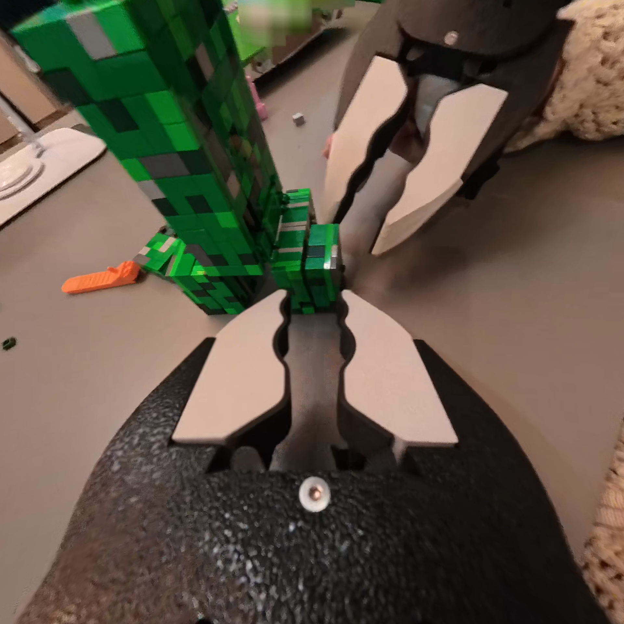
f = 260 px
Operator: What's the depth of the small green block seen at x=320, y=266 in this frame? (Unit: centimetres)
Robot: Approximately 13.6 cm.
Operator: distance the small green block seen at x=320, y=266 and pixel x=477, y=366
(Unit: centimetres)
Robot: Approximately 10.2 cm.
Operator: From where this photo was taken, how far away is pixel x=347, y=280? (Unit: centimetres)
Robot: Approximately 18.7 cm.
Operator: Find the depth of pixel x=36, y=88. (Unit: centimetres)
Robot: Approximately 245.6 cm.
